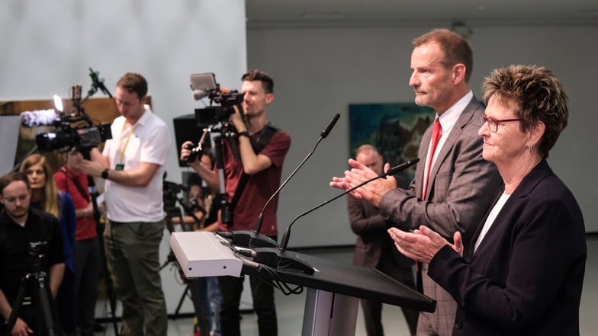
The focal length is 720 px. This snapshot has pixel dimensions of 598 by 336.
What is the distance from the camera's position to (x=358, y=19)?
9406 millimetres

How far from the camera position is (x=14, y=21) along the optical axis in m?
5.65

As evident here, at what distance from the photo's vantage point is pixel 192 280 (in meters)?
4.47

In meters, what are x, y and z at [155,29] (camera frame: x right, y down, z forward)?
(-1.16, -1.13, 5.82)

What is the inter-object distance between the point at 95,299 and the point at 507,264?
3.99m

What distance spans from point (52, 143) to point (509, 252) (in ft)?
10.1

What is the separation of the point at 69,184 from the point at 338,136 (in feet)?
16.9

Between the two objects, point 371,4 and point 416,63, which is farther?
point 371,4

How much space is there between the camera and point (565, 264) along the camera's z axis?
1602 millimetres

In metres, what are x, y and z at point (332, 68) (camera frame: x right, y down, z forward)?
(0.46, -1.35, 9.66)

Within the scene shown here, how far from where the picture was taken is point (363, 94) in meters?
9.80

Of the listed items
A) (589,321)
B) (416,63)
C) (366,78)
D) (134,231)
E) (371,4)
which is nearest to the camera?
(416,63)

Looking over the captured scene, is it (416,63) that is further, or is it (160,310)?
(160,310)

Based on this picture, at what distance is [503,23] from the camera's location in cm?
987

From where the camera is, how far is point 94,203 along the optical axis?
14.1 ft

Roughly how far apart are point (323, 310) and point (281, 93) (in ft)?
25.8

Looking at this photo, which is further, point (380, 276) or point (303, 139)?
point (303, 139)

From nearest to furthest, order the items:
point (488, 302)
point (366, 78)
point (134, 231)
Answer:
point (488, 302), point (134, 231), point (366, 78)

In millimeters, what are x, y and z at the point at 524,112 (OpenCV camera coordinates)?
(546, -135, 1735)

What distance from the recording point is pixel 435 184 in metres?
2.43

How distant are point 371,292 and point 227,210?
85.0 inches

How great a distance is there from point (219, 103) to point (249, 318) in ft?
8.27

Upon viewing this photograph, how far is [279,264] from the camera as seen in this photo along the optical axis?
66.5 inches
